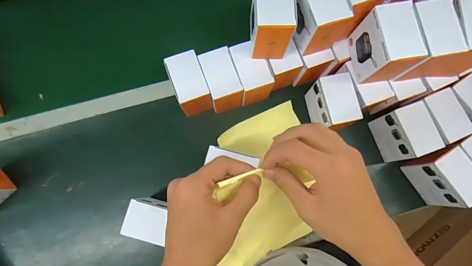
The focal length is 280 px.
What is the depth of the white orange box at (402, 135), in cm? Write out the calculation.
Endpoints: (377, 147), (433, 122)
True size ≈ 12.9 cm
Apparent size = sqrt((433 - 377)^2 + (147 - 122)^2) = 61 px
Distance from the camera = focal length * true size / apparent size = 280 * 12.9 / 61 = 59.2 cm
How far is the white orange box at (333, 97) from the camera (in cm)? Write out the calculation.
Endpoints: (324, 76), (340, 129)
True size ≈ 11.8 cm
Apparent size = sqrt((340 - 324)^2 + (129 - 76)^2) = 55 px
Distance from the camera = focal length * true size / apparent size = 280 * 11.8 / 55 = 60.1 cm
